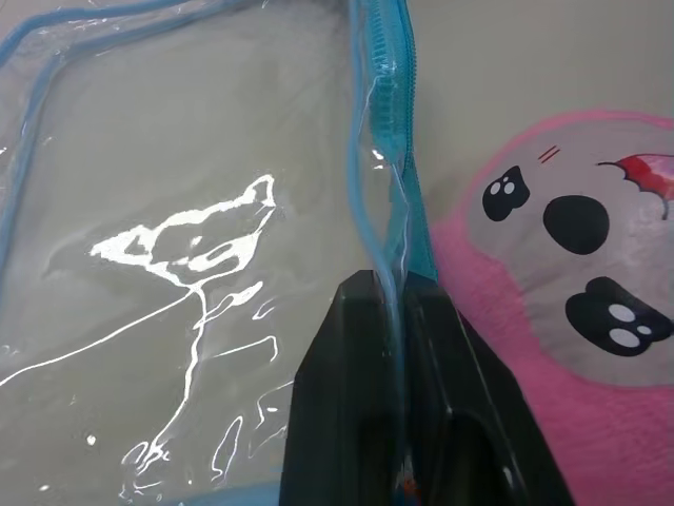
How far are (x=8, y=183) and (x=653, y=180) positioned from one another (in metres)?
0.243

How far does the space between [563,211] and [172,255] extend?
123 millimetres

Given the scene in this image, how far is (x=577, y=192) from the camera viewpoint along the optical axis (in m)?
0.110

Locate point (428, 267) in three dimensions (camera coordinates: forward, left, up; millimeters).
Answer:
(96, -21, -3)

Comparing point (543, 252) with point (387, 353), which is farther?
point (543, 252)

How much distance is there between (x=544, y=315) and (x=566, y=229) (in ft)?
0.077

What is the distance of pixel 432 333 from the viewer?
0.067m

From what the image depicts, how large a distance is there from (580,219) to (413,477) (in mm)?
79

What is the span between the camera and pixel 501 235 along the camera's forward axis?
0.399ft

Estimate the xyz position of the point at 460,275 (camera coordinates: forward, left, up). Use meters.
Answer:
(0.127, -0.038, -0.006)

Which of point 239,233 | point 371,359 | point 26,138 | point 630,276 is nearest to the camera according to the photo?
point 371,359

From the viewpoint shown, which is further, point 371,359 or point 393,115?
point 393,115

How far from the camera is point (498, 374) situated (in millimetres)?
64

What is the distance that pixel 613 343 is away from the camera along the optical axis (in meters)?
0.096

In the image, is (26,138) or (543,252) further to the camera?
(26,138)

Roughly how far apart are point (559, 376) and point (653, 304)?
0.089 feet

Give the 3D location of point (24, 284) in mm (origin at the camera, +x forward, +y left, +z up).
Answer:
(161, 123, -12)

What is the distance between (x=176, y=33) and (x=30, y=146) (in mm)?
89

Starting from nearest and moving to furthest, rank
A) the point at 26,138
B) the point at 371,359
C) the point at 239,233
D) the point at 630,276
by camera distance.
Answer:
the point at 371,359 → the point at 630,276 → the point at 239,233 → the point at 26,138

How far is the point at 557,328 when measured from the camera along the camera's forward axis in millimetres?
105

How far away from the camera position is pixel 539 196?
4.61 inches

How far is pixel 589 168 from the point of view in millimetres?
113

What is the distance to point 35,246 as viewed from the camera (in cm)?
16.9
